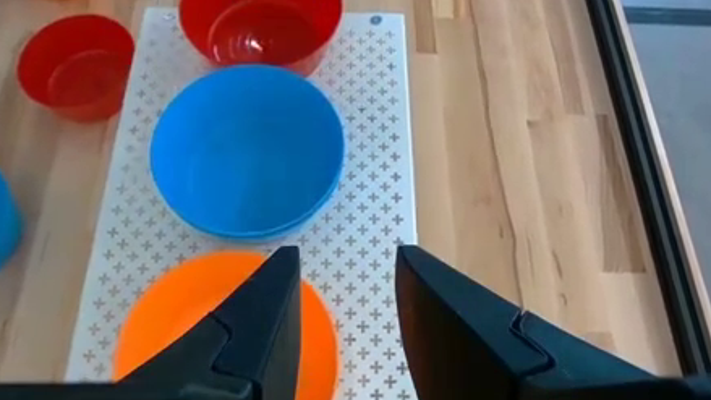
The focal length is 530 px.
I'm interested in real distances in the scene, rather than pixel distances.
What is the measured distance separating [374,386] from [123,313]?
16.2 cm

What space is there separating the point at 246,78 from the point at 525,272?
311 mm

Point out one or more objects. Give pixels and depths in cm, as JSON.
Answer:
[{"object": "orange bowl", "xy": [170, 306], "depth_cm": 29.6}]

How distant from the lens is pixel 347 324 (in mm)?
332

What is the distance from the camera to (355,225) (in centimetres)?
36.0

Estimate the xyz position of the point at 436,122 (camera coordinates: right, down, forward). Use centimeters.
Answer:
(8.3, -8.1, 55.7)

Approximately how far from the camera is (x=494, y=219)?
518 millimetres

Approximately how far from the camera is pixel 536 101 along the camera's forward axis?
0.578m

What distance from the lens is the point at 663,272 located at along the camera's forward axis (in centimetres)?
50.6

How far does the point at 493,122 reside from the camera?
1.845 ft

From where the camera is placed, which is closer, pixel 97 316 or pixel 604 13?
pixel 97 316

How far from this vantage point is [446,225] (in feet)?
1.677

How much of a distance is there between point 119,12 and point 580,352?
643mm

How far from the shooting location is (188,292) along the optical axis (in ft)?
0.978

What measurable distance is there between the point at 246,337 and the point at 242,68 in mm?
298

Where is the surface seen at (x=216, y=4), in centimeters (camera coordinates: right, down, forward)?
(-11.0, -15.4, 40.2)

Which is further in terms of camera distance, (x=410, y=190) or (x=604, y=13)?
(x=604, y=13)

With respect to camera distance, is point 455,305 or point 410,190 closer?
point 455,305
